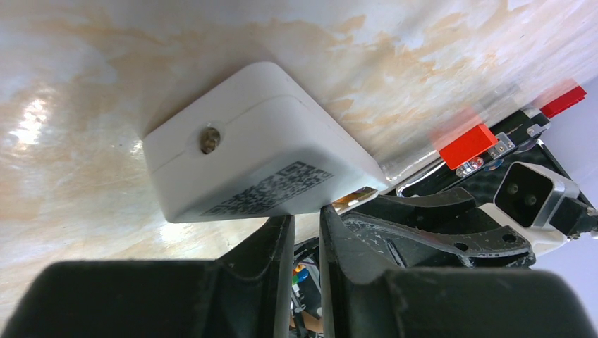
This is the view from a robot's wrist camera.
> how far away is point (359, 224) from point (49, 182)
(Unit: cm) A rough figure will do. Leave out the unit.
16
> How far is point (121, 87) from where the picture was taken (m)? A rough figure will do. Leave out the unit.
0.05
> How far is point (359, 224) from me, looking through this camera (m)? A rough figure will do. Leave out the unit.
0.19
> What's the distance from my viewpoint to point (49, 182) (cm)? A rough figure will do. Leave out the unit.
6
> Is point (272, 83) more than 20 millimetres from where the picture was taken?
yes
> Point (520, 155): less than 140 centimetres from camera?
yes
